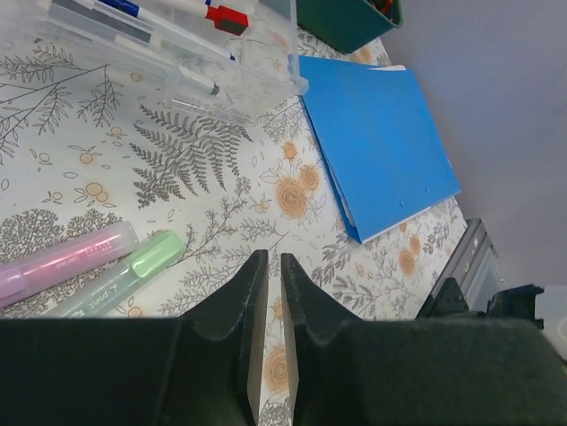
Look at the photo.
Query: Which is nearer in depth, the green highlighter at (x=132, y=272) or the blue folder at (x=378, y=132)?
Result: The green highlighter
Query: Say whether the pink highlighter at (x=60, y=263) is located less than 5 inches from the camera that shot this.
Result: No
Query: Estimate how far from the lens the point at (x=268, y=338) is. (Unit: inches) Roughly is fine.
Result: 13 inches
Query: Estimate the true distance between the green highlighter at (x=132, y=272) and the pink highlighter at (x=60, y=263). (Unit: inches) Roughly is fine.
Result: 2 inches
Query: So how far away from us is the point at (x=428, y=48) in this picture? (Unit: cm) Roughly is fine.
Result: 61 centimetres
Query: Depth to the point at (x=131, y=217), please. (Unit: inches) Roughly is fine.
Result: 11 inches
